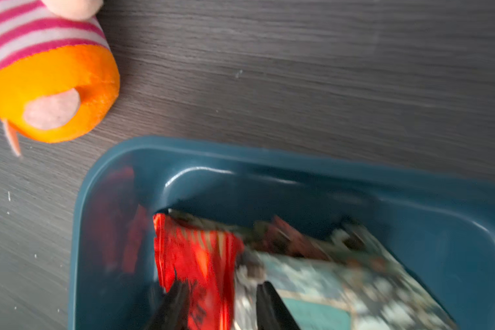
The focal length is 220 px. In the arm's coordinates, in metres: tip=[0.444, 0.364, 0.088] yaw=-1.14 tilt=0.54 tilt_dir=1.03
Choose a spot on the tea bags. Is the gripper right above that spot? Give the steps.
Tea bags: pixel (330, 273)
Where the gripper would land: (244, 267)
Error right in the picture ≈ 0.042 m
Error up in the picture ≈ 0.001 m
Picture right, in the arm's axes = (cos(yaw), sin(yaw)) = (cos(-1.14), sin(-1.14)) = (0.418, -0.909)
Picture up, in the arm's axes = (-sin(yaw), cos(yaw)) = (0.909, 0.418)
Move = error right × picture right + error up × picture up = 0.042 × (0.418, -0.909) + 0.001 × (0.909, 0.418) = (0.018, -0.038) m
Goal = tip + move = (0.444, 0.364) + (0.018, -0.038) = (0.462, 0.326) m
Distance to move = √(0.018² + (-0.038)²) = 0.042 m
Lined up (within 0.02 m)? 0.042 ≥ 0.02, so no
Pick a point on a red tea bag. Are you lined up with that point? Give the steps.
Red tea bag: pixel (196, 258)
Where the gripper would land: (244, 267)
Error right in the picture ≈ -0.029 m
Error up in the picture ≈ -0.001 m
Picture right, in the arm's axes = (cos(yaw), sin(yaw)) = (cos(-1.14), sin(-1.14)) = (0.418, -0.909)
Picture up, in the arm's axes = (-sin(yaw), cos(yaw)) = (0.909, 0.418)
Move = error right × picture right + error up × picture up = -0.029 × (0.418, -0.909) + (-0.001) × (0.909, 0.418) = (-0.013, 0.026) m
Goal = tip + move = (0.444, 0.364) + (-0.013, 0.026) = (0.431, 0.390) m
Distance to move = √((-0.013)² + 0.026²) = 0.029 m
Lined up (within 0.02 m)? 0.029 ≥ 0.02, so no
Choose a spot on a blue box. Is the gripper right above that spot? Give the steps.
Blue box: pixel (161, 146)
Where the gripper would land: (244, 267)
Error right in the picture ≈ -0.032 m
Error up in the picture ≈ 0.059 m
Picture right, in the arm's axes = (cos(yaw), sin(yaw)) = (cos(-1.14), sin(-1.14)) = (0.418, -0.909)
Picture up, in the arm's axes = (-sin(yaw), cos(yaw)) = (0.909, 0.418)
Move = error right × picture right + error up × picture up = -0.032 × (0.418, -0.909) + 0.059 × (0.909, 0.418) = (0.040, 0.054) m
Goal = tip + move = (0.444, 0.364) + (0.040, 0.054) = (0.484, 0.418) m
Distance to move = √(0.040² + 0.054²) = 0.067 m
Lined up (within 0.02 m)? 0.067 ≥ 0.02, so no
